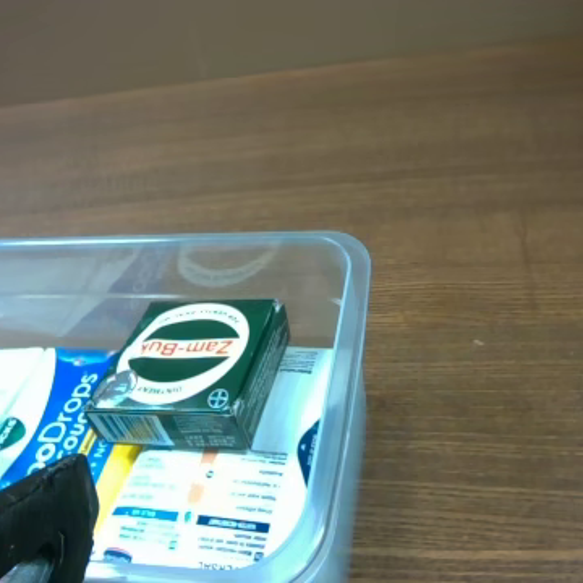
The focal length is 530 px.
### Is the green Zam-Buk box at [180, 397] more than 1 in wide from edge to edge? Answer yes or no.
Yes

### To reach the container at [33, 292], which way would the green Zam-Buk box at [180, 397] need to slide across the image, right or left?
left

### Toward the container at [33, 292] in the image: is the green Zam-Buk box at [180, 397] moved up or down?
up

